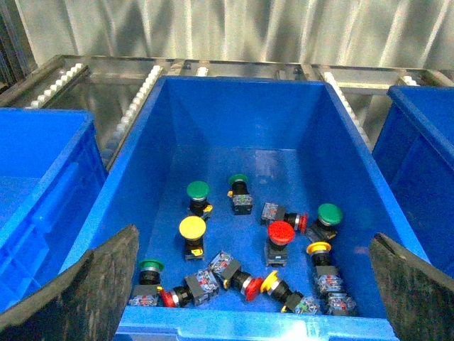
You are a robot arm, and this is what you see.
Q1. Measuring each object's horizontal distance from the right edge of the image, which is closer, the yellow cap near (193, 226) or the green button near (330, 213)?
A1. The green button

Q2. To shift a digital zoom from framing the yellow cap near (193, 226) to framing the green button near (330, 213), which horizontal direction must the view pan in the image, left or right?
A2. Right

